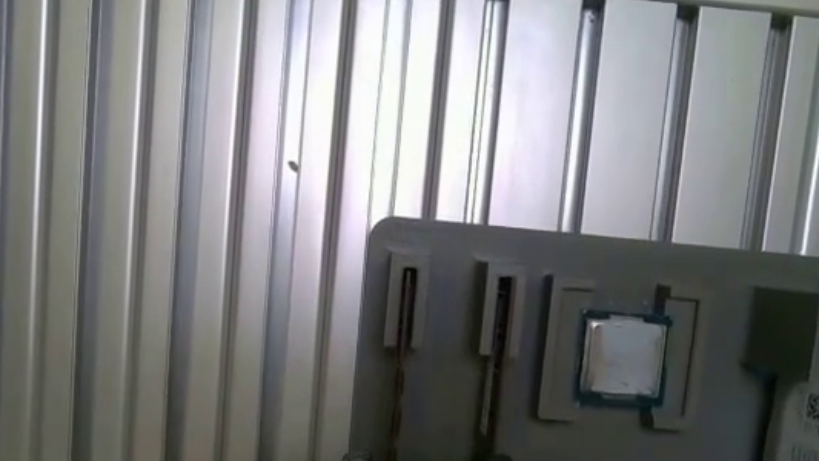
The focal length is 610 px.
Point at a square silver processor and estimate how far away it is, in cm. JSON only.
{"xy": [623, 344], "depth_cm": 23.8}
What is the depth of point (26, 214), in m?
0.25
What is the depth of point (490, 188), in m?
0.25
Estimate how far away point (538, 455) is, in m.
0.25
